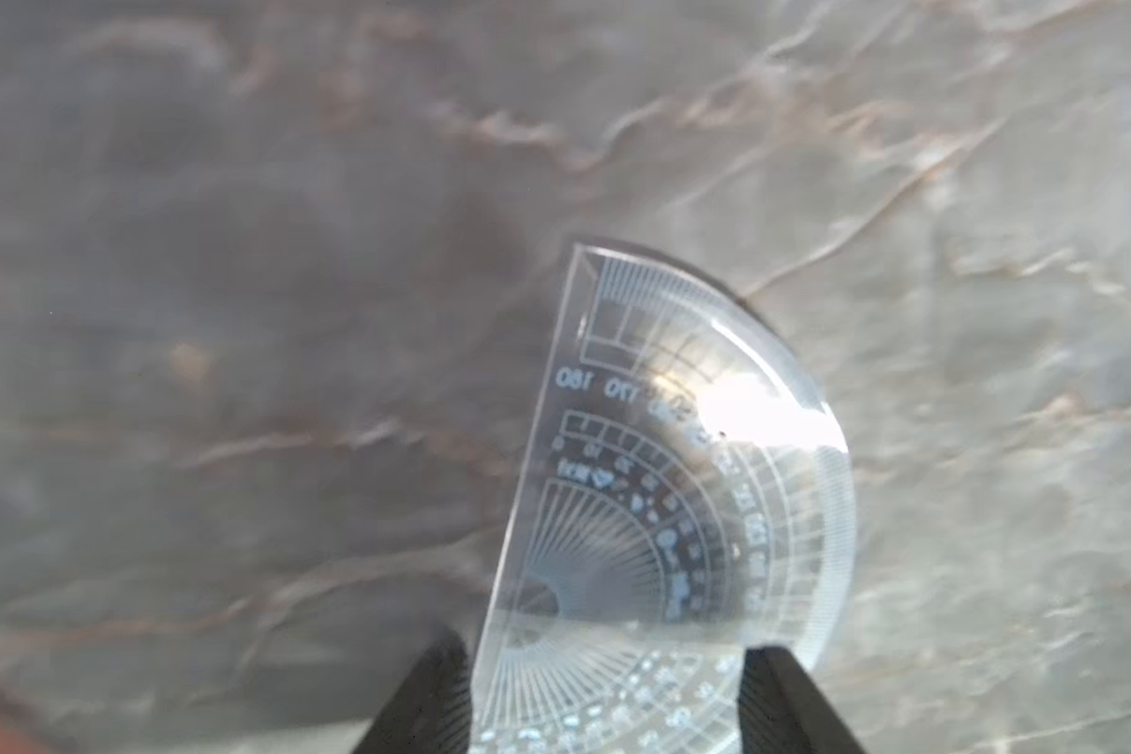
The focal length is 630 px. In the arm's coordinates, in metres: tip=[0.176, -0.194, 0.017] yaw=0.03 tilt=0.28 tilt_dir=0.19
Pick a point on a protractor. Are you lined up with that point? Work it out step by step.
Protractor: pixel (660, 528)
Where the gripper would land: (582, 646)
Offset right in the picture ≈ 0.013 m
Offset up in the picture ≈ 0.020 m
Picture right, in the arm's axes = (cos(yaw), sin(yaw)) = (cos(0.03), sin(0.03)) = (1.000, 0.030)
Picture up, in the arm's axes = (-sin(yaw), cos(yaw)) = (-0.030, 1.000)
Move = offset right · picture right + offset up · picture up = 0.013 · (1.000, 0.030) + 0.020 · (-0.030, 1.000) = (0.012, 0.020) m
New position = tip + move = (0.176, -0.194) + (0.012, 0.020) = (0.188, -0.174) m
Length of the move = √(0.012² + 0.020²) = 0.023 m
Lined up (within 0.02 m)? 0.023 ≥ 0.02, so no
